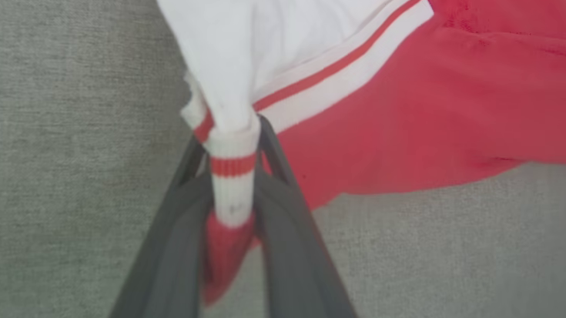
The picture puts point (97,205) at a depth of 14.3 centimeters.
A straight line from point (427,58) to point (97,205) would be 18.2 centimeters long.
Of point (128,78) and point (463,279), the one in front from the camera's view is point (128,78).
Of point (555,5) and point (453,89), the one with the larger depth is point (555,5).
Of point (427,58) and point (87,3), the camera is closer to point (87,3).
